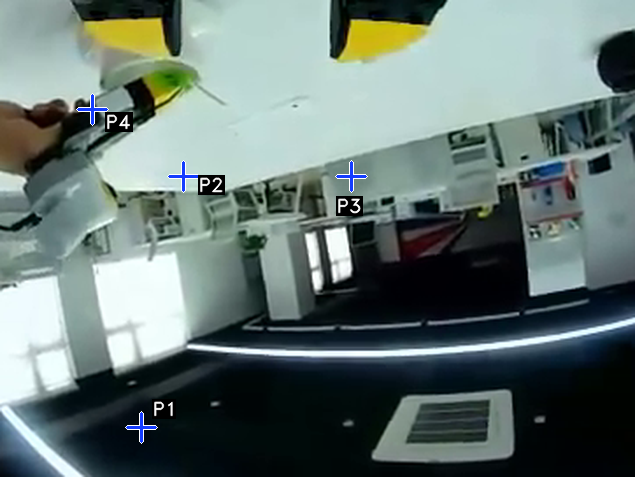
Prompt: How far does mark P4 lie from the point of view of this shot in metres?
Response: 0.25 metres from the camera.

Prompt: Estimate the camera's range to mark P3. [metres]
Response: About 1.31 metres from the camera.

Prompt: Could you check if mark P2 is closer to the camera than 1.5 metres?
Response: Yes

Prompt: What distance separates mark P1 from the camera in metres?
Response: The camera is 3.11 metres from mark P1.

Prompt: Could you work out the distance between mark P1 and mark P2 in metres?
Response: It comes to 3.25 metres.

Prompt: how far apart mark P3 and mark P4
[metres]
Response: I'd say 1.11 metres.

